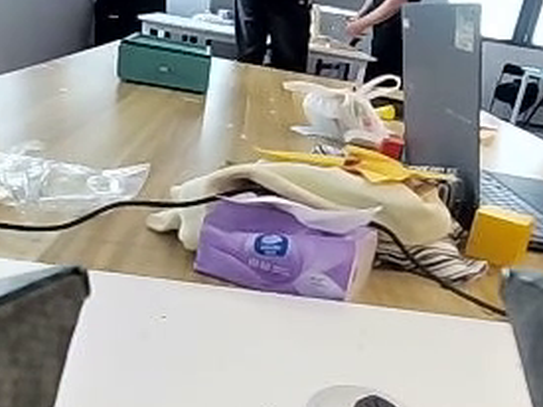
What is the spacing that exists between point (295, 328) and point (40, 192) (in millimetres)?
279

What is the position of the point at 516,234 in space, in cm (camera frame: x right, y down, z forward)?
(23.1, 2.9, 56.2)

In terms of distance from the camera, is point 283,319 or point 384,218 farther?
point 384,218

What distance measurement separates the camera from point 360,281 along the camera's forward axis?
45.4cm

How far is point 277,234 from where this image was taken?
43.9 centimetres

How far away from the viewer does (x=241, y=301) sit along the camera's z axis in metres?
0.37

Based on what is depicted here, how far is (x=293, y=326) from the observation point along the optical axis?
35.5cm

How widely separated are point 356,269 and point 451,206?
22.5 centimetres

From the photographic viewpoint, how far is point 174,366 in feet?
0.99

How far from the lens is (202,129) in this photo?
0.84m

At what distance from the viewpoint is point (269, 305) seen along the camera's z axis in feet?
1.22

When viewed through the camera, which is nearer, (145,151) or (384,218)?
(384,218)

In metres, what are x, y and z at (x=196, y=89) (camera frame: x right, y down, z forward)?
(-0.139, -0.210, 1.118)

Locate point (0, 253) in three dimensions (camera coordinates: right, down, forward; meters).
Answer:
(-0.185, 0.035, 0.410)

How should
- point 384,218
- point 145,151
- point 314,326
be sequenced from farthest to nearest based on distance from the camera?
point 145,151 > point 384,218 > point 314,326

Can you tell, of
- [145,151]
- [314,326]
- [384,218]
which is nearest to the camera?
[314,326]

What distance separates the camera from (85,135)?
71.5cm

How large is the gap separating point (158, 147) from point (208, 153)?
6.0cm

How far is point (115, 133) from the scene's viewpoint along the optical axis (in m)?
0.75

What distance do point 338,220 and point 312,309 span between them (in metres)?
0.08

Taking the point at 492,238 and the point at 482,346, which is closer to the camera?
the point at 482,346

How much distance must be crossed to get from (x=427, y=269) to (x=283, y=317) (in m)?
0.20

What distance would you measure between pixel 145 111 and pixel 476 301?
0.58 m
